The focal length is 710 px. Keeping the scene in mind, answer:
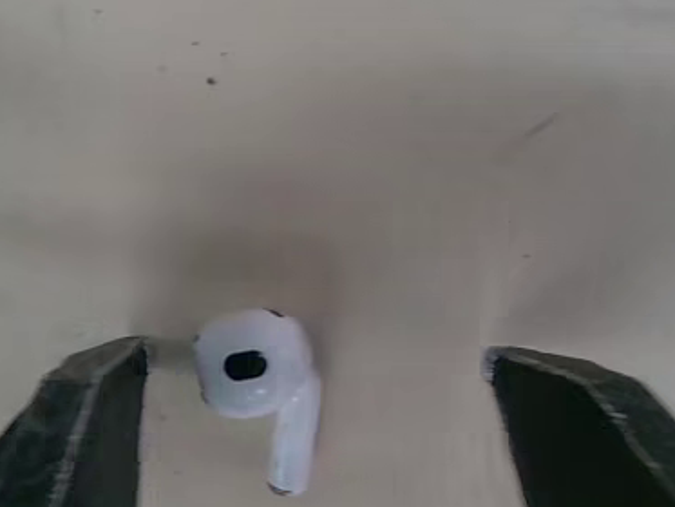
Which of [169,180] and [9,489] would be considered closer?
[9,489]

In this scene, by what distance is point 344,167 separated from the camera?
0.10 meters

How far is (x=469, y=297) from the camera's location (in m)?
0.10

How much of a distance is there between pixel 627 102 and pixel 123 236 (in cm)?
7.1

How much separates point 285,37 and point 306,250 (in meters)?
0.03

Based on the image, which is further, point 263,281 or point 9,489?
point 263,281

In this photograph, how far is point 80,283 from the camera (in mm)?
98

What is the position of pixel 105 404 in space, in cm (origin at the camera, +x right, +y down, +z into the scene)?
(-2.8, 1.8, 8.2)

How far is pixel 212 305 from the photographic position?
100mm

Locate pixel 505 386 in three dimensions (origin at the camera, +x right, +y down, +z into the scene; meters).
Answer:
(0.024, 0.019, 0.103)

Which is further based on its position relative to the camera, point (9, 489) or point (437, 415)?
point (437, 415)

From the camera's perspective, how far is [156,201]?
9.6 centimetres

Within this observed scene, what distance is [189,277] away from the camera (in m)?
0.10

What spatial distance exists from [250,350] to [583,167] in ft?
0.17

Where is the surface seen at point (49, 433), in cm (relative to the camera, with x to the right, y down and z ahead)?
(-2.9, 1.8, 6.9)

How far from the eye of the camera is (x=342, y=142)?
96 mm

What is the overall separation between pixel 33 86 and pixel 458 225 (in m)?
0.06

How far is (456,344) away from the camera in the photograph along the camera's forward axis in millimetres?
106

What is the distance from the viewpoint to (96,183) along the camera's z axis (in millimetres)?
95

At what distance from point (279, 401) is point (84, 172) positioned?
4.2 centimetres

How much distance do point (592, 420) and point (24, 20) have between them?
0.08m
